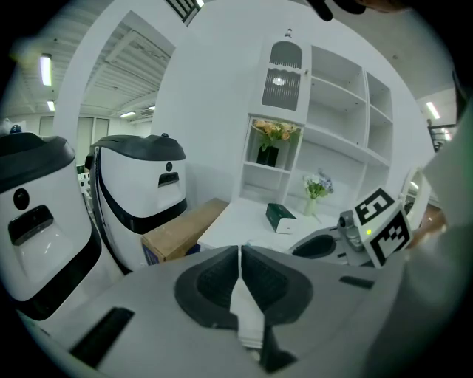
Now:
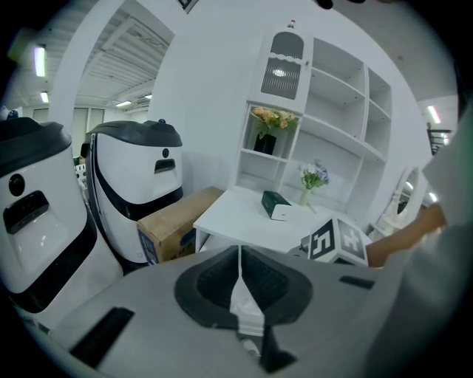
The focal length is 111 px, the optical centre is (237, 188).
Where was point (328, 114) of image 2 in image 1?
[329, 121]
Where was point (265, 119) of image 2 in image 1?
[267, 131]
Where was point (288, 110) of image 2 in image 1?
[290, 121]
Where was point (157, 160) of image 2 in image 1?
[160, 174]
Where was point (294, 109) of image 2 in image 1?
[296, 120]
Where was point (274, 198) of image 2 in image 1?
[279, 211]
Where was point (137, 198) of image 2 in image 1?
[141, 211]
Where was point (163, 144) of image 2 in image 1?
[166, 158]
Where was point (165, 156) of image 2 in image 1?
[168, 170]
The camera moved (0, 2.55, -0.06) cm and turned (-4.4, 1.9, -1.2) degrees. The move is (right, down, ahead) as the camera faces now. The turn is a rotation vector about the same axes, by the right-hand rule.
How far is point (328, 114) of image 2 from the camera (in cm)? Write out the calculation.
Same point in image 1: (329, 121)
Lens distortion: too large to triangulate
Depth ≈ 59.5 cm
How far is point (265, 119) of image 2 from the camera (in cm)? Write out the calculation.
Same point in image 1: (267, 131)
Lens distortion: too large to triangulate
Depth ≈ 49.8 cm
